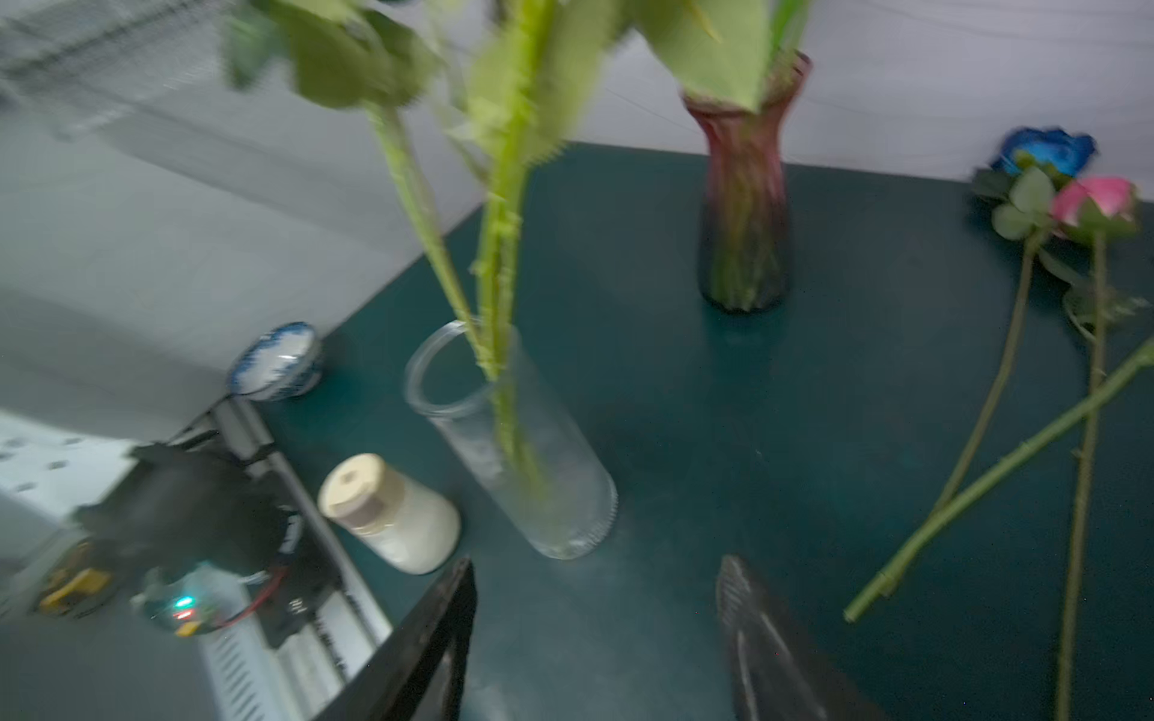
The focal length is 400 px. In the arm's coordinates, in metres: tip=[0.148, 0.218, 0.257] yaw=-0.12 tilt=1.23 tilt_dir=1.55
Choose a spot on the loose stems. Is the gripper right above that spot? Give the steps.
Loose stems: at (992, 475)
Spot straight below the gripper: (690, 689)
Offset right in the image ≈ 0.235 m
Offset up in the image ≈ 0.108 m
Image right, in the arm's axes = (cos(yaw), sin(yaw)) = (cos(-0.12), sin(-0.12)) = (0.993, -0.120)
Image up, in the arm's axes = (-sin(yaw), cos(yaw)) = (0.120, 0.993)
Move = offset right * image right + offset up * image up = 0.235 * (0.993, -0.120) + 0.108 * (0.120, 0.993) = (0.246, 0.079) m
Goal = tip + move = (0.148, 0.218) + (0.246, 0.079) = (0.394, 0.297) m
Distance to move = sqrt(0.246^2 + 0.079^2) = 0.258 m
Lined up (within 0.02 m)? 0.258 >= 0.02, so no
